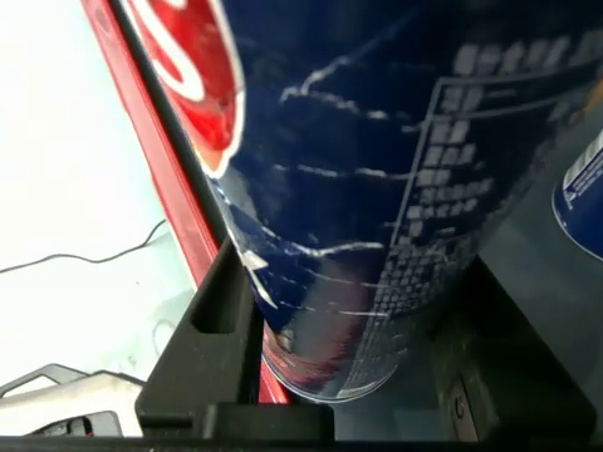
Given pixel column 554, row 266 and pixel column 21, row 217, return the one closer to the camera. Pixel column 554, row 266
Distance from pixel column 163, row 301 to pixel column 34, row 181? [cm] ~59.3 centimetres
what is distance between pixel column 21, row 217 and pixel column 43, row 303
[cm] ~29.3 centimetres
